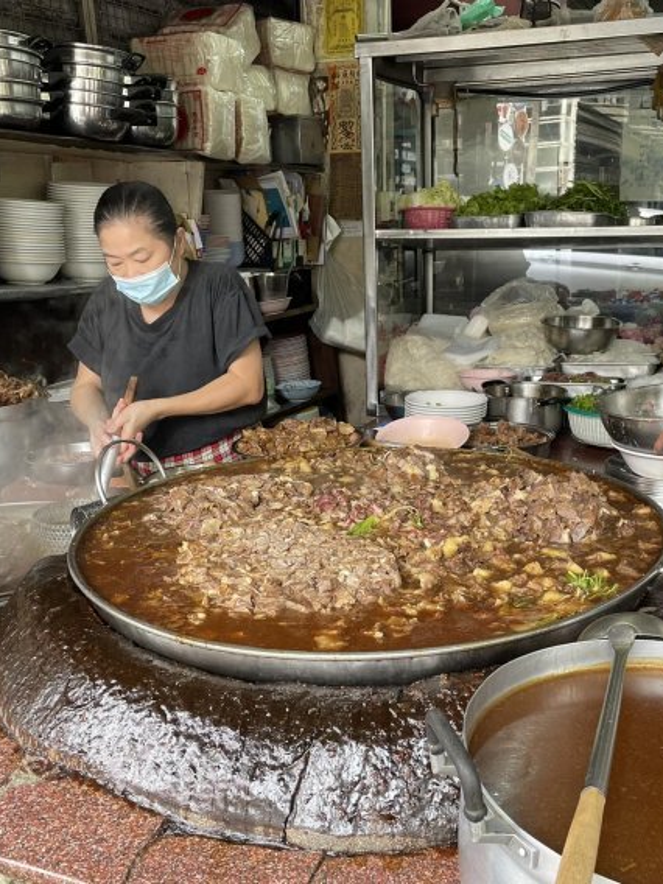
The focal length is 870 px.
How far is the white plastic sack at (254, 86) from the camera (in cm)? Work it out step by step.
Edge pixels: (266, 68), (266, 110)
Actual size ~ 27.8 cm
Size in pixels = 110 - 68 = 42 px
Distance = focal length * actual size / size in pixels = 870 * 27.8 / 42 = 575.9 cm
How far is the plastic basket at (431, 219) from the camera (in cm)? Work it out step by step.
Edge pixels: (403, 218), (453, 218)
Actual size ~ 28.2 cm
Size in pixels = 453 - 403 = 50 px
Distance = focal length * actual size / size in pixels = 870 * 28.2 / 50 = 490.7 cm
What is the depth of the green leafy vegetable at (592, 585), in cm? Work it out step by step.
Edge pixels: (566, 585), (618, 585)
Actual size ~ 11.5 cm
Size in pixels = 618 - 566 = 52 px
Distance = focal length * actual size / size in pixels = 870 * 11.5 / 52 = 192.4 cm
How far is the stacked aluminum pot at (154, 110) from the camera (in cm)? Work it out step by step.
Edge pixels: (153, 74), (153, 147)
Actual size ~ 37.6 cm
Size in pixels = 147 - 74 = 73 px
Distance = focal length * actual size / size in pixels = 870 * 37.6 / 73 = 448.1 cm
